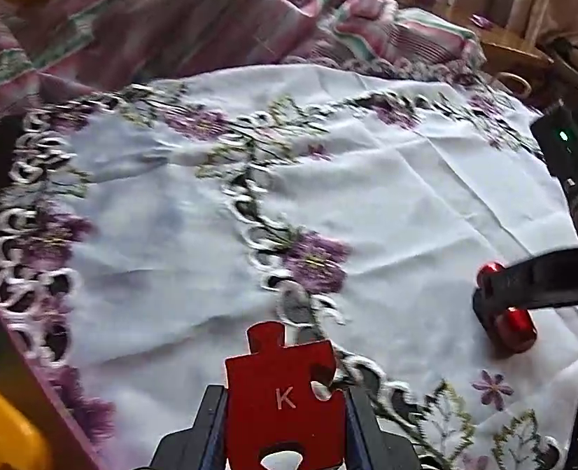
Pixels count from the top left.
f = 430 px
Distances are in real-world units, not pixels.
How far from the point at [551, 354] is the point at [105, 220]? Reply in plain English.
Looks like 0.350 m.
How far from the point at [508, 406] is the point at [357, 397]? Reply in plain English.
Looks like 0.187 m.
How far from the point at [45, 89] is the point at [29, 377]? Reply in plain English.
Looks like 0.541 m.
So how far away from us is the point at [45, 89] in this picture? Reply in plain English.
About 0.556 m from the camera.
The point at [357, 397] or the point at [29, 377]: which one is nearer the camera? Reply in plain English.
The point at [357, 397] is nearer the lens.
